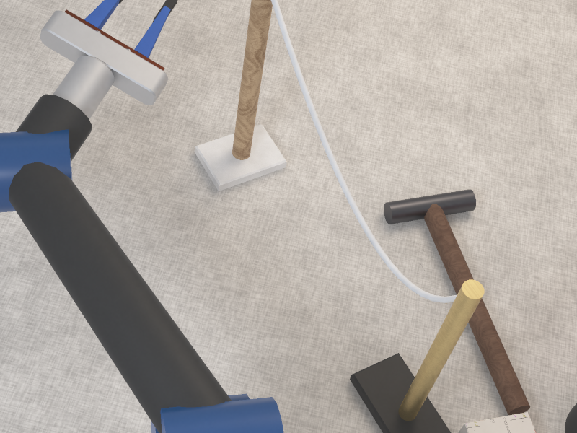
what depth is the hammer @ (459, 274) at
A rough figure will do. Reply in plain English. Its depth is about 1.12 meters.
What depth would a depth sensor at the camera report for the spot at pixel (438, 366)? A rough figure will do. Reply in plain English. 0.92 meters or so.
Please tell me the depth of the spot at pixel (244, 162) as seen from the camera. A rough figure will do. Reply in plain English. Looks like 1.19 meters.
Estimate how far from the lens the spot at pixel (73, 268) is. A rough figure will do. Reply in plain English. Its depth is about 0.79 meters.
Is the spot at pixel (54, 400) more in the foreground than the spot at pixel (424, 268)? yes
